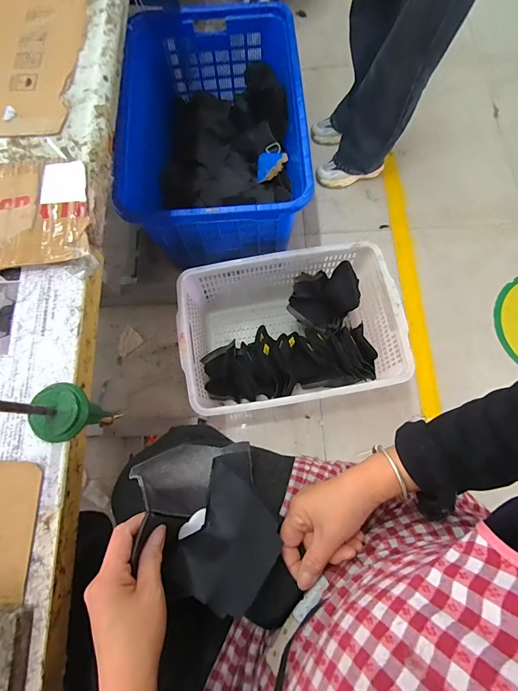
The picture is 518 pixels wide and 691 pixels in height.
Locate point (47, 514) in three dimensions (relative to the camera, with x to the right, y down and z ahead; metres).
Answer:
(-0.215, 0.172, 0.358)

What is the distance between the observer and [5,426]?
1.258 feet

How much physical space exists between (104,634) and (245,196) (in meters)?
1.155

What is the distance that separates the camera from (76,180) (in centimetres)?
46.3

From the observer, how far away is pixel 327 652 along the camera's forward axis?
0.230 m

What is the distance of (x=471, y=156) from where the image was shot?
136.6 cm

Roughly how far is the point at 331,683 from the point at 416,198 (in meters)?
1.428

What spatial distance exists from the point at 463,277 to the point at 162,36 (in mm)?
1340

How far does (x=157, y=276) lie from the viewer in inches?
51.06

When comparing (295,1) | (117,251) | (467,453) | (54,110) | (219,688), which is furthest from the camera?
(295,1)

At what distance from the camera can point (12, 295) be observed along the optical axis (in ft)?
1.397

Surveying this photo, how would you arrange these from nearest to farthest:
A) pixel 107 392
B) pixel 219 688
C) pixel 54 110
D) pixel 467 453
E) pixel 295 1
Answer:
pixel 467 453
pixel 219 688
pixel 54 110
pixel 107 392
pixel 295 1

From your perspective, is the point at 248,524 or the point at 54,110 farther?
the point at 54,110

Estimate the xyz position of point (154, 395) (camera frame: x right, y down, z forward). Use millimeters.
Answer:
(-343, 164, 1156)

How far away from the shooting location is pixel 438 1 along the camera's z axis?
2.647ft

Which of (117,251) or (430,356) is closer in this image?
(430,356)

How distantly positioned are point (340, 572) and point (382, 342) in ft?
2.465

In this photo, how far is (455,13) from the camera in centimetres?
83.2

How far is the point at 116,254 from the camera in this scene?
131.9cm

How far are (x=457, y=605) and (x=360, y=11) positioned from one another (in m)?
1.378

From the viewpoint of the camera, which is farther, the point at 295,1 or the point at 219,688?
the point at 295,1

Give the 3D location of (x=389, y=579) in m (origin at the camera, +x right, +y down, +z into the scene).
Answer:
(0.091, 0.163, 0.246)

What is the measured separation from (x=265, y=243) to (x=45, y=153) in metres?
0.661
